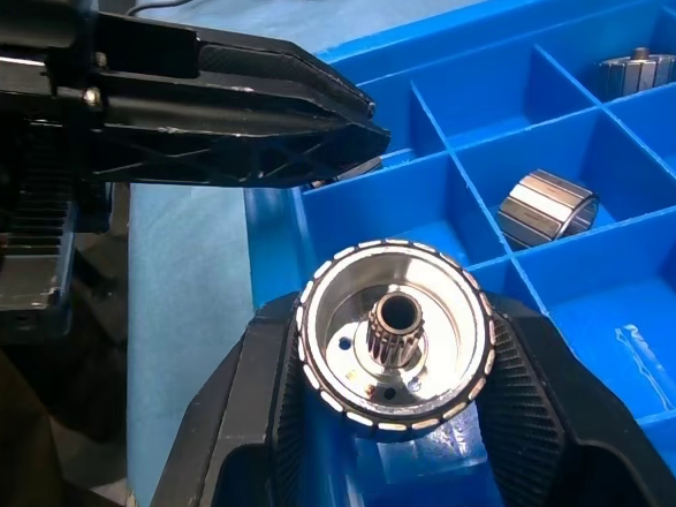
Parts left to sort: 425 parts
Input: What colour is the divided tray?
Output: The divided tray is blue.
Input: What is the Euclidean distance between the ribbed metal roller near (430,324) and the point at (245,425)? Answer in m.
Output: 0.038 m
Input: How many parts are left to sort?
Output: There are 425 parts left to sort.
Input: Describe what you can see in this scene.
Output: A black gripper holds a round metal part with a toothed hollow shaft in its middle, above a plastic tray split into compartments. Other ribbed metal parts sit in some of the compartments, while several are empty. Another black, pointed mechanical piece reaches in from the upper left, and a light blue surface lies beneath the tray.
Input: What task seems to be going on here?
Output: Picking or placing metal parts in a tray.
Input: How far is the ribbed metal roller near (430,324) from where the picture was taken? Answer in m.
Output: 0.084 m
